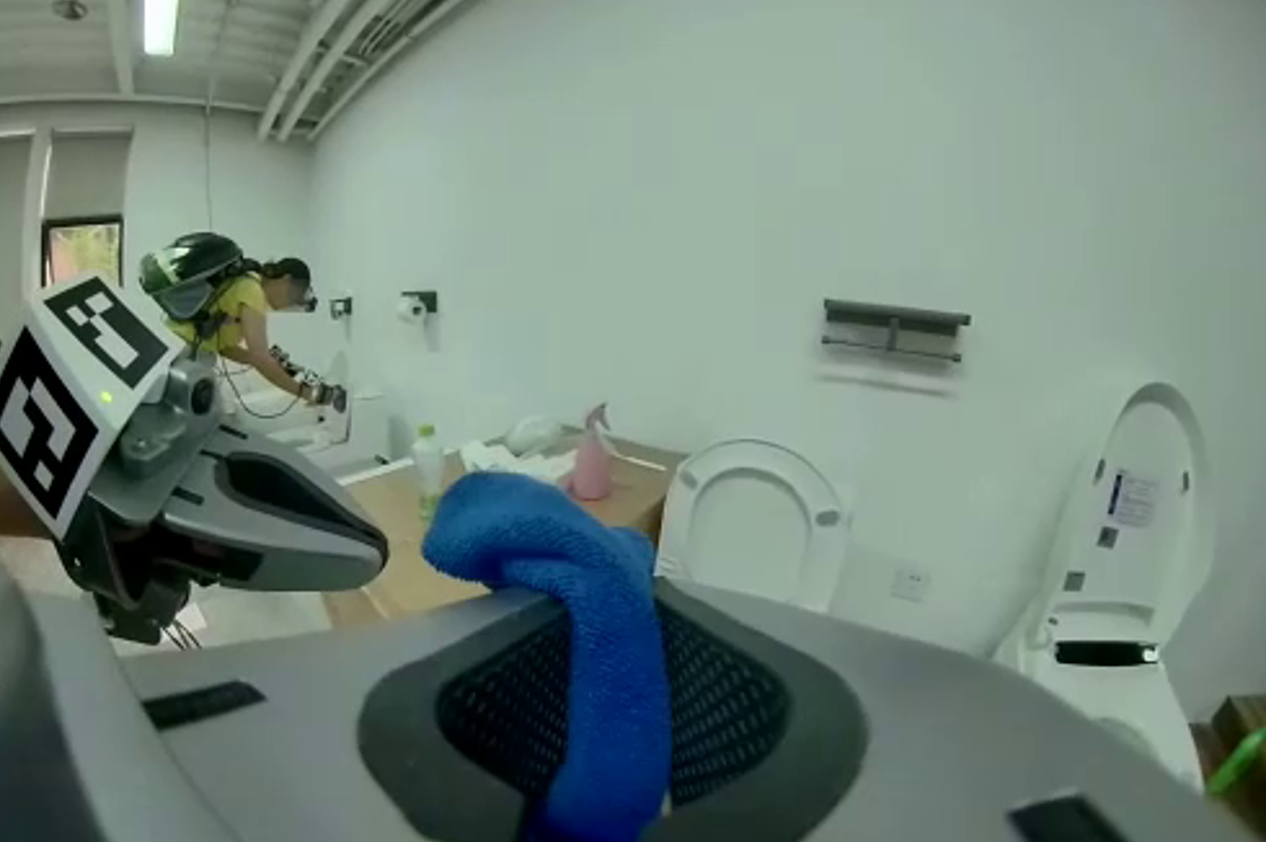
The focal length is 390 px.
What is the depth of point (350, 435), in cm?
172.9
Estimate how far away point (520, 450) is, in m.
1.025
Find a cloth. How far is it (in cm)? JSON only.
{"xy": [611, 600], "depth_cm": 9.1}
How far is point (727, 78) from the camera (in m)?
0.850
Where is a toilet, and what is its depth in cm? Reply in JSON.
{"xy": [753, 517], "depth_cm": 72.3}
